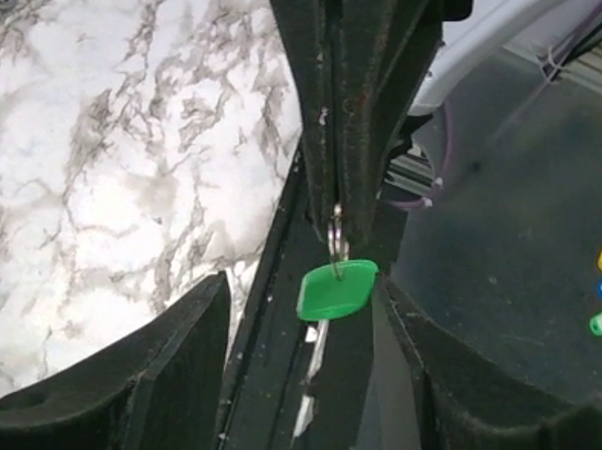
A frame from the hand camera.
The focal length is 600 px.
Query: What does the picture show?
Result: It shows a small green item hanging by a metal loop from dark gripper tips, beside a marbled white surface and above a dark floor.
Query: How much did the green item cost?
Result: Can't tell from the photo.
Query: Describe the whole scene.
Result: A small green item with a metal loop hangs from the tips of a dark tool or gripper that reaches down from the top, while two black gripper fingers show at the lower corners. On the left is a white surface with grey-brown marbling, bordered by a dark strip. On the right is a dark grey floor with a curved white object, some thin purple cable and a few small colourful bits at the edge.
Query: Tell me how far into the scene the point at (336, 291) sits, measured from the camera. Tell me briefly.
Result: 17.9 cm, roughly.
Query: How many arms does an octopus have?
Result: An octopus has eight arms.
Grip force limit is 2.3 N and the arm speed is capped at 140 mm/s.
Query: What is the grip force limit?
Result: The grip force limit is 2.3 N.
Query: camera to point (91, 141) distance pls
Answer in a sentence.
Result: Point (91, 141) sits about 61.1 cm away.
